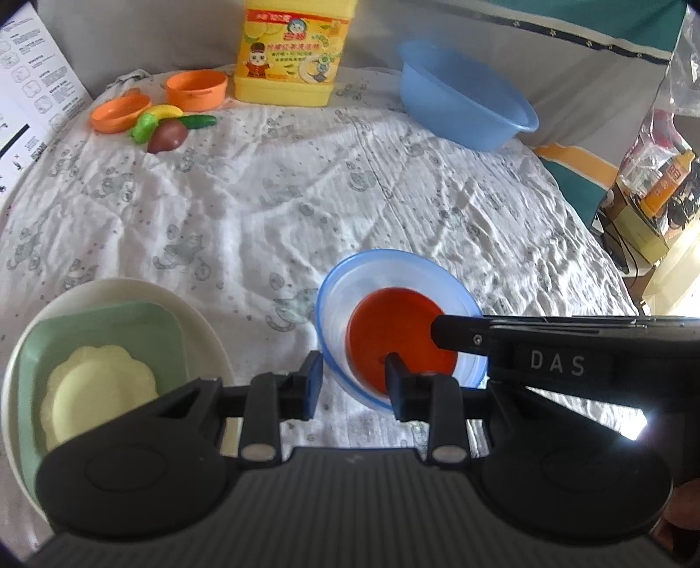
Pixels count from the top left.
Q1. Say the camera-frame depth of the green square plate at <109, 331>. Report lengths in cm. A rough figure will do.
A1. 18

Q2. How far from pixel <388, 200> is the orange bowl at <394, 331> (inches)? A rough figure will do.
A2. 8

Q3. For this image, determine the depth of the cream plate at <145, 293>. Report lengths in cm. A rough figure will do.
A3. 19

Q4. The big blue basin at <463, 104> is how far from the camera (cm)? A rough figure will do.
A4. 39

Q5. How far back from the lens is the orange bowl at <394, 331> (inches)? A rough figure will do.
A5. 7

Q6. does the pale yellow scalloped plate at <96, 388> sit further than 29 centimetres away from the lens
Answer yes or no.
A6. no

